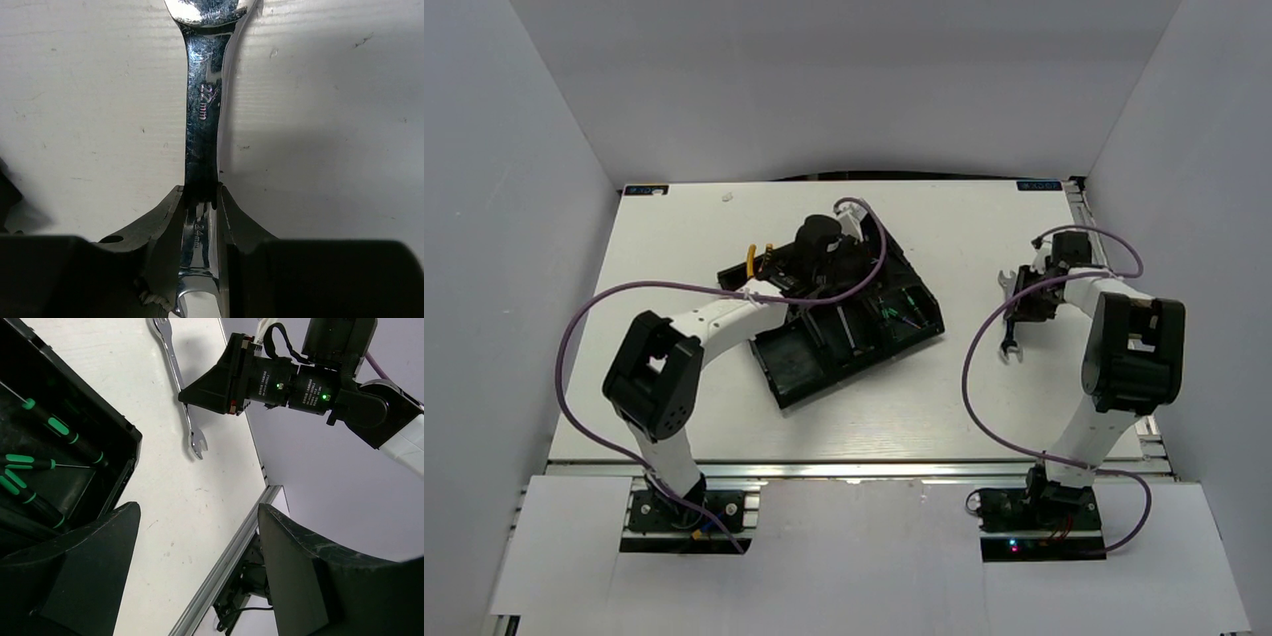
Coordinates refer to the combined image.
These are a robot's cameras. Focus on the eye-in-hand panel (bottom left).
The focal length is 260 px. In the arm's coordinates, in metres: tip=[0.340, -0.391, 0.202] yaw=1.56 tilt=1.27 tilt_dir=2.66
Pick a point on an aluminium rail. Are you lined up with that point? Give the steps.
Aluminium rail: pixel (225, 563)
Spot straight below the gripper: (59, 509)
Error right in the picture: about 0.318 m
Error up in the picture: about -0.097 m
Picture right, in the arm's axes = (cos(yaw), sin(yaw)) = (cos(1.56), sin(1.56)) = (0.011, 1.000)
Picture up, in the arm's axes = (-sin(yaw), cos(yaw)) = (-1.000, 0.011)
Move = error right * picture right + error up * picture up = 0.318 * (0.011, 1.000) + (-0.097) * (-1.000, 0.011) = (0.100, 0.317) m
Target = tip + move = (0.340, -0.391) + (0.100, 0.317) = (0.440, -0.074) m
Length of the move = sqrt(0.100^2 + 0.317^2) = 0.332 m
Lined up (within 0.02 m)? 0.332 >= 0.02, so no
